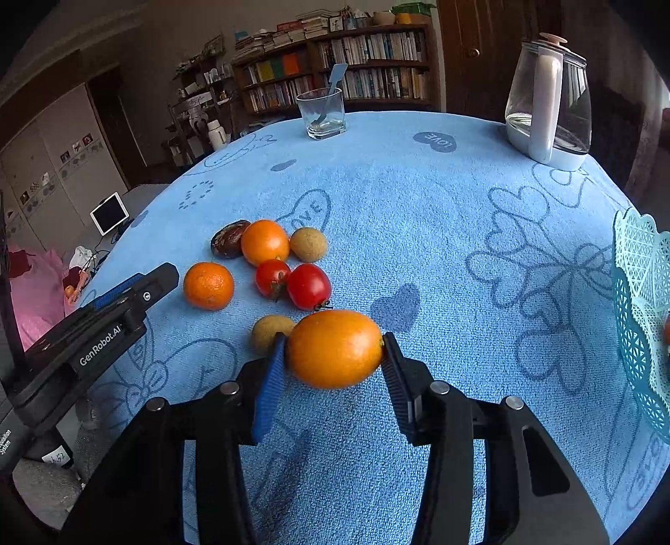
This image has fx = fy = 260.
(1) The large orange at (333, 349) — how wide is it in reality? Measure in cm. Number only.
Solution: 4.1
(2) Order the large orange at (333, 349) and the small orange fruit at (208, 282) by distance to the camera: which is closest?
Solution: large orange
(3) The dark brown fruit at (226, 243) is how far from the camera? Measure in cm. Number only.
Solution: 20.0
